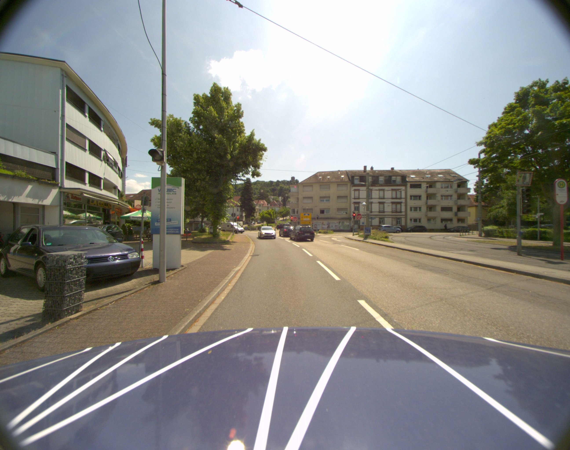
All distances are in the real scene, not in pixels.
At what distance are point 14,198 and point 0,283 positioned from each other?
974 centimetres

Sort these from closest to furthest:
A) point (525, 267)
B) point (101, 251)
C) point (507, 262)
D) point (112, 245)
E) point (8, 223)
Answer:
point (101, 251), point (112, 245), point (525, 267), point (507, 262), point (8, 223)

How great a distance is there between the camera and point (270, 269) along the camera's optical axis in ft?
25.4

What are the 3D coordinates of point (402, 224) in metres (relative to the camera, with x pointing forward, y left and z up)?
(47.78, -27.74, 0.56)

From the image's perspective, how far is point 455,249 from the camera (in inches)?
550

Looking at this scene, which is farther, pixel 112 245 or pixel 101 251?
pixel 112 245

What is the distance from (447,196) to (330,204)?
2771cm

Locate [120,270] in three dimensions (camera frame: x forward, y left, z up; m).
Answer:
(4.86, 4.02, -1.05)

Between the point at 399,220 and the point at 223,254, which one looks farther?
the point at 399,220

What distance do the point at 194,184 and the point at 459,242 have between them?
24886 millimetres

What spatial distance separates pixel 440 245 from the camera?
16.4 meters

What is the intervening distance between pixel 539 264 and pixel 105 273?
614 inches

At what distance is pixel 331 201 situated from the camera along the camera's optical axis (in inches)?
1950

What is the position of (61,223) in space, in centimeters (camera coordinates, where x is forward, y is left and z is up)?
(1320, 1484, 27)

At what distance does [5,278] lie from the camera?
17.0ft

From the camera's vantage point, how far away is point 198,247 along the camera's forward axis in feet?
46.8

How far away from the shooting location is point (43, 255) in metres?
4.43

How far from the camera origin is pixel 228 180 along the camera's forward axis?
17443 millimetres

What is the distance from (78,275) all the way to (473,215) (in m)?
76.2

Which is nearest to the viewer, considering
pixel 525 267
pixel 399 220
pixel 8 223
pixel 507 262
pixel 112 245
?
pixel 112 245

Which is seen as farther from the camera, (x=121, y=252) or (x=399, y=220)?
(x=399, y=220)

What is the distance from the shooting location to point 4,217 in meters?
12.4

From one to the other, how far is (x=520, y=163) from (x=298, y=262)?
65.2 feet
